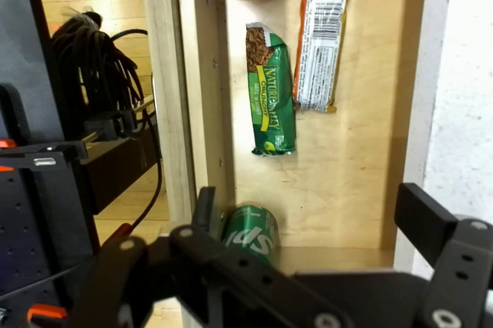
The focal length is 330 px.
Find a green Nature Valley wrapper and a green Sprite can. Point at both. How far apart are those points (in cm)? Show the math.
Green Nature Valley wrapper: at (270, 96), depth ≈ 32.3 cm
Green Sprite can: at (252, 232), depth ≈ 33.8 cm
Gap in the image plane ≈ 13.7 cm
Depth gap = 33.8 - 32.3 = 1.5 cm
Total distance = sqrt(gap in the image plane^2 + depth gap^2) = sqrt(13.7^2 + 1.5^2) = 13.8 cm
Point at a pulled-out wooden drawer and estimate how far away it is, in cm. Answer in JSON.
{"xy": [337, 182], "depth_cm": 37.9}
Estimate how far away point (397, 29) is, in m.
0.32
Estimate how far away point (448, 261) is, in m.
0.09
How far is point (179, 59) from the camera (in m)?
0.26
